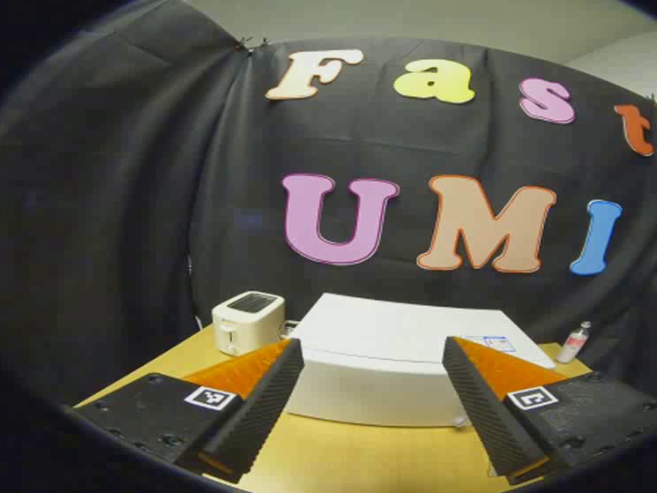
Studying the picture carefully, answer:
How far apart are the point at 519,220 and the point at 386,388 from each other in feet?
1.927

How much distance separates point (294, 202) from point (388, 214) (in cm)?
25.3

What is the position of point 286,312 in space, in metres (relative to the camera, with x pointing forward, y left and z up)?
(0.793, 0.127, -0.217)

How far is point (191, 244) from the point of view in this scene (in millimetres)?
800

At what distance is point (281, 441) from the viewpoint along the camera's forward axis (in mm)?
376

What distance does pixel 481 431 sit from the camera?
0.231 feet

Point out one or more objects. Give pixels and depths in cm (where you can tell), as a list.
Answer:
- white toaster (247, 322): 58.6 cm
- wooden table (339, 463)
- white microwave (384, 370): 33.0 cm

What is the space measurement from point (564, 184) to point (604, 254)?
264 mm

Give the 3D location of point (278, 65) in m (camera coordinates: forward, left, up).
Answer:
(0.739, 0.196, 0.664)

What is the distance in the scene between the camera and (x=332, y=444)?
0.375 metres

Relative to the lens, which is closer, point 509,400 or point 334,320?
point 509,400

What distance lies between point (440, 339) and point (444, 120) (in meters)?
0.633

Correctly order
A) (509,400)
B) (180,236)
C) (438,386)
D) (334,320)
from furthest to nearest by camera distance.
(180,236) > (334,320) > (438,386) > (509,400)

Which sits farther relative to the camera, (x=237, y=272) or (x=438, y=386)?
(x=237, y=272)

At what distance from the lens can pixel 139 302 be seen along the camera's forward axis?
2.051 feet

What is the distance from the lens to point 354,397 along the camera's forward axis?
34.6 cm

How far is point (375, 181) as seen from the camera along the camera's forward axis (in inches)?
27.55

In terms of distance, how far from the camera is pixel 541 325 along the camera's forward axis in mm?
604
